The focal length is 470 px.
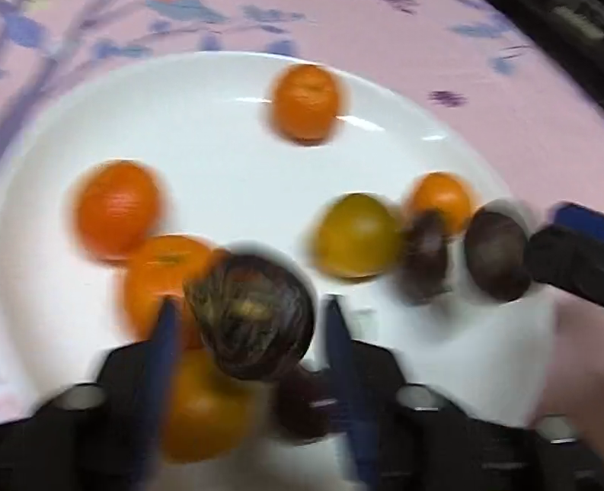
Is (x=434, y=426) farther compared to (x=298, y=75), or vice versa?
(x=298, y=75)

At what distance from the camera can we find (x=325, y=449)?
0.169m

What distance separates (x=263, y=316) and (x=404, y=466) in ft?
0.163

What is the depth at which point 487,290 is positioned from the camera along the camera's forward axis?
0.172 metres

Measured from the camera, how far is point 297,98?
0.247 m

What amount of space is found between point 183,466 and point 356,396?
88 millimetres

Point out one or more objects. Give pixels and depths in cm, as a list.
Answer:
- white plate (210, 128): 25.2 cm
- dark wrinkled fruit (252, 326): 10.8 cm

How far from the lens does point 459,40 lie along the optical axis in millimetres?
433

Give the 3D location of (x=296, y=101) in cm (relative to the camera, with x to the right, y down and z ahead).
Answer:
(-0.2, -7.8, 24.7)

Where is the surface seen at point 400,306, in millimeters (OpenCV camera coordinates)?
(47, 29, 219)

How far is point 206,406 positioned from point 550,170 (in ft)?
1.037

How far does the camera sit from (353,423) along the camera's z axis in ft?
0.272

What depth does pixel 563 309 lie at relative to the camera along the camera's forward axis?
0.251m

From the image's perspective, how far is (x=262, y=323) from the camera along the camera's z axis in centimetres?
10.8

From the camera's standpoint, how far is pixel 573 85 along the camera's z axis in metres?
0.438

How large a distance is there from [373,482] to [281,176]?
19.6 centimetres

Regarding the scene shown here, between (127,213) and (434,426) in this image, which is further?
(127,213)

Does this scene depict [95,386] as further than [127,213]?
No
